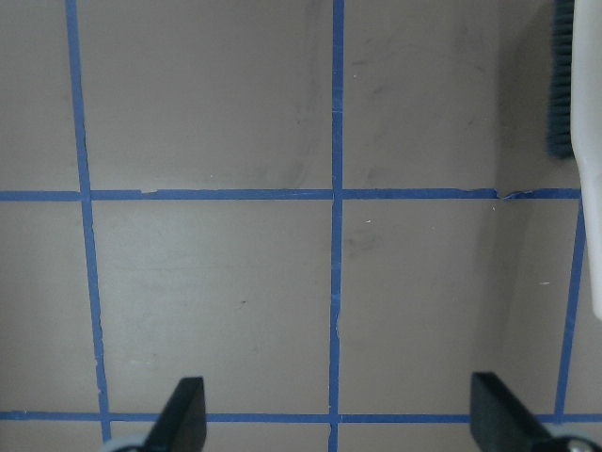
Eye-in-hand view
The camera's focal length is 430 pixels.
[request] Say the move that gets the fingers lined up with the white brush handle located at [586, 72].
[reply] right 21.5 cm, up 16.4 cm
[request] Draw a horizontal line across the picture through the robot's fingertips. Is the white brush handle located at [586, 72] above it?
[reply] yes
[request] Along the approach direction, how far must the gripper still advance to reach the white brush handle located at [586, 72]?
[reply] roughly 20.2 cm
